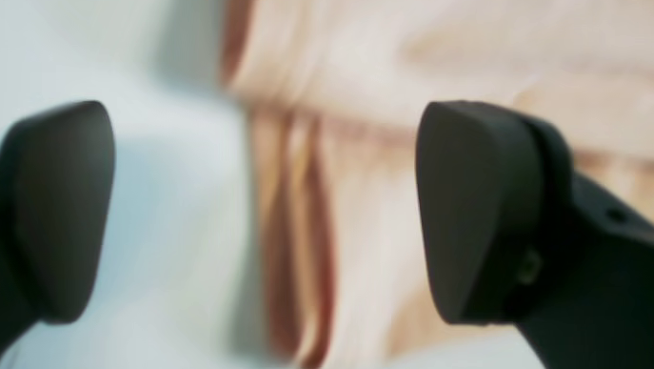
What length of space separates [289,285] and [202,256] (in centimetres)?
2.8

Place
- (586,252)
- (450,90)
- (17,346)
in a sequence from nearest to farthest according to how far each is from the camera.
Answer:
(586,252) → (17,346) → (450,90)

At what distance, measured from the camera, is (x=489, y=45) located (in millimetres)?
190

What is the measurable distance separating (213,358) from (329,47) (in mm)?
103

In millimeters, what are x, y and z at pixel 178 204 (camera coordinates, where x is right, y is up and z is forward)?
(-44, -6, 149)

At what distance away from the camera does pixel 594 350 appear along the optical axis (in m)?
0.074

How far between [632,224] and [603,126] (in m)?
0.153

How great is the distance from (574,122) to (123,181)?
0.540 feet

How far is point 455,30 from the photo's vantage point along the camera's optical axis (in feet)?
0.606

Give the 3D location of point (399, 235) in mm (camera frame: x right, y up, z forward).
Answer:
(24, -17, 179)

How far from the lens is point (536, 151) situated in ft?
0.256

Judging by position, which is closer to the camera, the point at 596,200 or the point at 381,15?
the point at 596,200

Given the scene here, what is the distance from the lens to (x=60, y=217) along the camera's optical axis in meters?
0.082

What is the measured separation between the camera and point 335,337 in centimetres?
17.0

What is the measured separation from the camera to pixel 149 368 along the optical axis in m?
0.147

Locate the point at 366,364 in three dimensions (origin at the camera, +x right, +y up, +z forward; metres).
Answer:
(0.013, -0.059, 0.175)

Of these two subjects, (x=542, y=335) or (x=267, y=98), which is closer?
(x=542, y=335)

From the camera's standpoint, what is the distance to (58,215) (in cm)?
8.1

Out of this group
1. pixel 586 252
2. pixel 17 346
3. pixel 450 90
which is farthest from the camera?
pixel 450 90

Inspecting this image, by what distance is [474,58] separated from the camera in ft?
0.616

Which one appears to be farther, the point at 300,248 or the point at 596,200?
the point at 300,248

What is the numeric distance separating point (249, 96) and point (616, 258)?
4.41 inches
